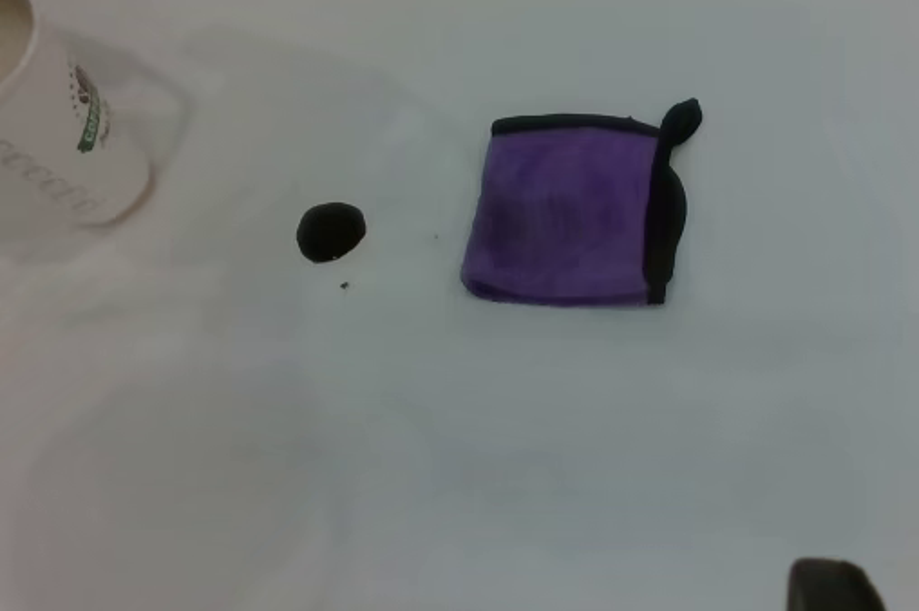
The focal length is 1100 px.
In reality, the stain is 4 cm wide.
Measured across, the rag comes to 11 cm.
Relative to the camera, the cup sits at a depth of 56 cm.
